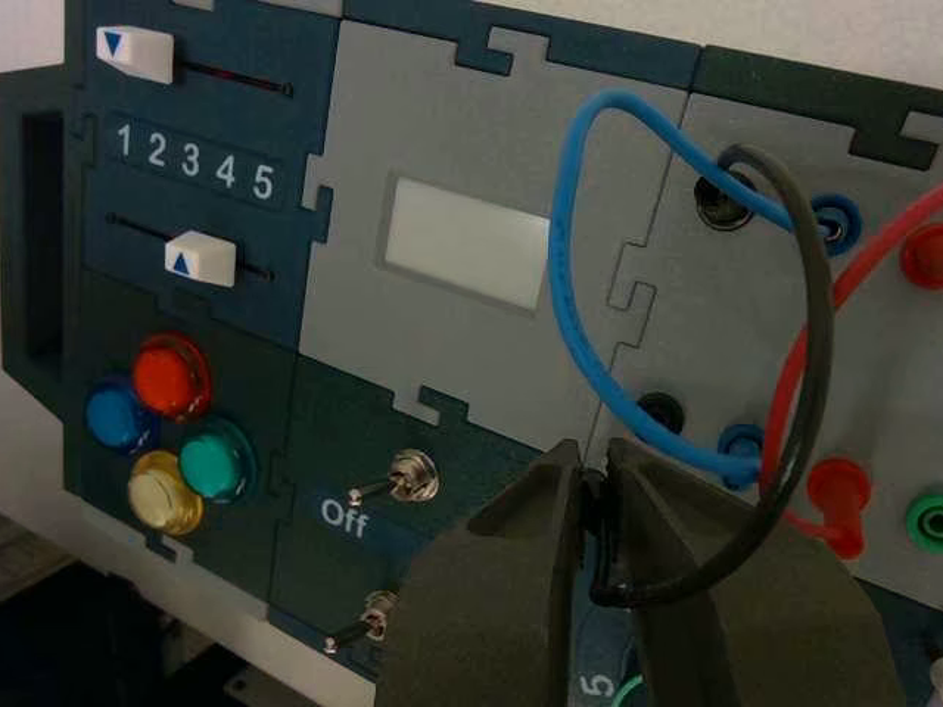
Prompt: To grasp the red button at (171,367), what opening width is needed? Report lengths in inches. A rough figure will do. Number only.
Response: 1

